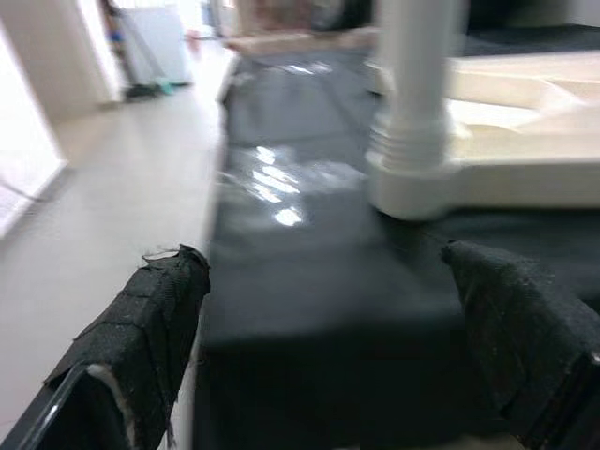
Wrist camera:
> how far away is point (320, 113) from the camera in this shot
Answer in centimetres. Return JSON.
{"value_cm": 45.4}
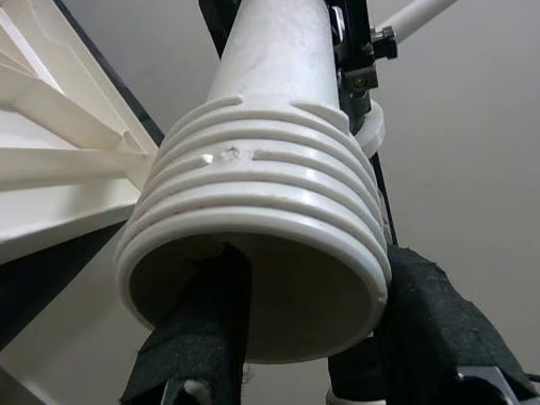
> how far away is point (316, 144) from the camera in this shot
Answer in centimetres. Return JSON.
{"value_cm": 7.8}
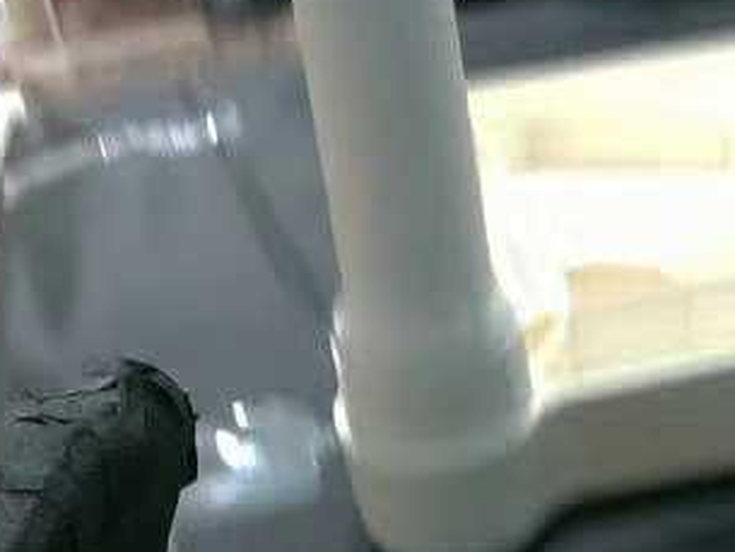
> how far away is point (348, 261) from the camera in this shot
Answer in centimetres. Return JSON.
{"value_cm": 22.9}
